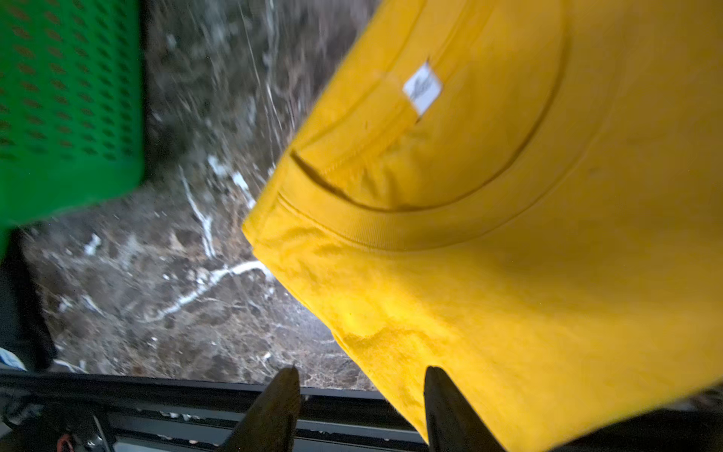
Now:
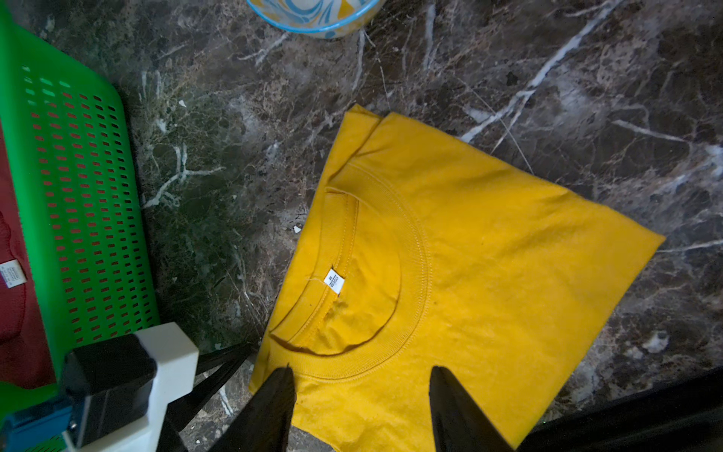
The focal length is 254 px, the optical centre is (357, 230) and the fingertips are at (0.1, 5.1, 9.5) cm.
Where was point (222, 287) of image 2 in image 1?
[237, 72]
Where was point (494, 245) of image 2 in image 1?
out of view
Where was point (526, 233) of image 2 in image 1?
out of view
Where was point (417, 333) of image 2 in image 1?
[532, 214]
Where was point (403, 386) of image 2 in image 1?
[466, 289]
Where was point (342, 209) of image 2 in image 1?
out of view
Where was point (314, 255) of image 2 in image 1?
[402, 35]
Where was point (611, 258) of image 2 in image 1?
out of view
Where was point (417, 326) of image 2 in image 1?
[537, 202]
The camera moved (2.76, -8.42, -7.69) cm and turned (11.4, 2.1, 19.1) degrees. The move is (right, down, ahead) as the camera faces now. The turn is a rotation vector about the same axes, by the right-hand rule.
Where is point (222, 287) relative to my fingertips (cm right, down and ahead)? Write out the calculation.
Same point in image 1: (237, 72)
Lens distortion: small, but non-square pixels can throw off triangulation
Estimated depth: about 25.3 cm
Right of the camera: about -13.5 cm
Down from the camera: about 5.3 cm
Offset = (right, down, depth) - fingertips = (-13.5, 5.3, 25.3) - (0.1, 5.1, 9.5) = (-13.6, 0.2, 15.8) cm
Between the fingers? no
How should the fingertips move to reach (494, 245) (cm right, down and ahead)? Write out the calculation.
Same point in image 1: out of view, so can't triangulate
Estimated depth: about 18.5 cm
Right of the camera = (x - centre x) * depth / focal length = (494 - 357) * 18.5 / 254 = 10.0 cm
Down from the camera = (y - centre y) * depth / focal length = (245 - 230) * 18.5 / 254 = 1.1 cm
Offset = (right, down, depth) - fingertips = (10.0, 1.1, 18.5) - (0.1, 5.1, 9.5) = (9.9, -4.0, 9.0) cm
Between the fingers? no
